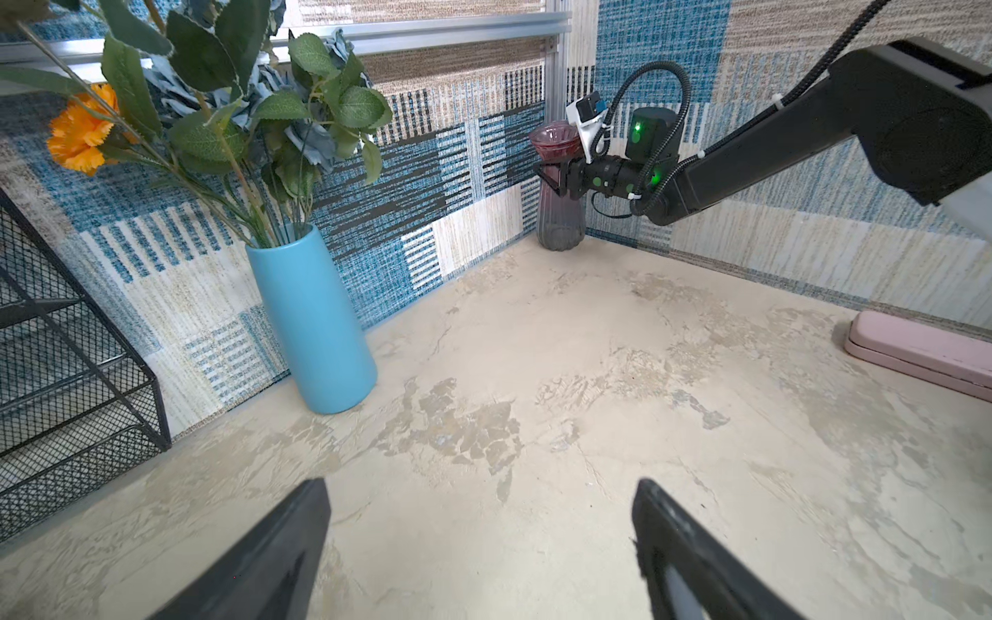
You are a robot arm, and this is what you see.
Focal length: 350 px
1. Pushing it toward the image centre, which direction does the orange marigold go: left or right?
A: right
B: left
A
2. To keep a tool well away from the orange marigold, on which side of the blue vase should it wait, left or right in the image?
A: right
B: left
A
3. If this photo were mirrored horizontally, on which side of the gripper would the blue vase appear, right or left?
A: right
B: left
A
